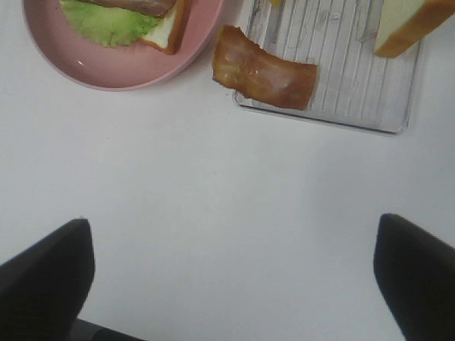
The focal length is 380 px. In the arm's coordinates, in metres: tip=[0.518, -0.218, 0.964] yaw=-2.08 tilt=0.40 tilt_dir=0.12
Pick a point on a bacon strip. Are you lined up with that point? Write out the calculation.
Bacon strip: pixel (266, 79)
Going straight down, the gripper lands at: (285, 169)
Offset right in the picture ≈ -0.019 m
Offset up in the picture ≈ 0.082 m
Picture right, in the arm's axes = (cos(yaw), sin(yaw)) = (cos(-2.08), sin(-2.08)) = (-0.487, -0.873)
Picture up, in the arm's axes = (-sin(yaw), cos(yaw)) = (0.873, -0.487)
Move = offset right × picture right + offset up × picture up = -0.019 × (-0.487, -0.873) + 0.082 × (0.873, -0.487) = (0.081, -0.023) m
Target = tip + move = (0.518, -0.218) + (0.081, -0.023) = (0.599, -0.241) m
Distance to move = √(0.081² + (-0.023)²) = 0.084 m
Lined up (within 0.02 m)? 0.084 ≥ 0.02, so no
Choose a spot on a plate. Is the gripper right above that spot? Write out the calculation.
Plate: pixel (123, 68)
Going straight down, the gripper lands at: (285, 169)
Offset right in the picture ≈ -0.161 m
Offset up in the picture ≈ 0.095 m
Picture right, in the arm's axes = (cos(yaw), sin(yaw)) = (cos(-2.08), sin(-2.08)) = (-0.487, -0.873)
Picture up, in the arm's axes = (-sin(yaw), cos(yaw)) = (0.873, -0.487)
Move = offset right × picture right + offset up × picture up = -0.161 × (-0.487, -0.873) + 0.095 × (0.873, -0.487) = (0.161, 0.094) m
Target = tip + move = (0.518, -0.218) + (0.161, 0.094) = (0.679, -0.124) m
Distance to move = √(0.161² + 0.094²) = 0.186 m
Lined up (within 0.02 m)? 0.186 ≥ 0.02, so no
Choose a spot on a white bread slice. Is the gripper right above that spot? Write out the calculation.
White bread slice: pixel (418, 3)
Going straight down, the gripper lands at: (285, 169)
Offset right in the picture ≈ 0.085 m
Offset up in the picture ≈ 0.115 m
Picture right, in the arm's axes = (cos(yaw), sin(yaw)) = (cos(-2.08), sin(-2.08)) = (-0.487, -0.873)
Picture up, in the arm's axes = (-sin(yaw), cos(yaw)) = (0.873, -0.487)
Move = offset right × picture right + offset up × picture up = 0.085 × (-0.487, -0.873) + 0.115 × (0.873, -0.487) = (0.059, -0.130) m
Target = tip + move = (0.518, -0.218) + (0.059, -0.130) = (0.577, -0.348) m
Distance to move = √(0.059² + (-0.130)²) = 0.143 m
Lined up (within 0.02 m)? 0.143 ≥ 0.02, so no
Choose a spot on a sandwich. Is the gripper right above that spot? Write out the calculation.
Sandwich: pixel (114, 11)
Going straight down, the gripper lands at: (285, 169)
Offset right in the picture ≈ -0.161 m
Offset up in the picture ≈ 0.145 m
Picture right, in the arm's axes = (cos(yaw), sin(yaw)) = (cos(-2.08), sin(-2.08)) = (-0.487, -0.873)
Picture up, in the arm's axes = (-sin(yaw), cos(yaw)) = (0.873, -0.487)
Move = offset right × picture right + offset up × picture up = -0.161 × (-0.487, -0.873) + 0.145 × (0.873, -0.487) = (0.205, 0.070) m
Target = tip + move = (0.518, -0.218) + (0.205, 0.070) = (0.723, -0.148) m
Distance to move = √(0.205² + 0.070²) = 0.217 m
Lined up (within 0.02 m)? 0.217 ≥ 0.02, so no
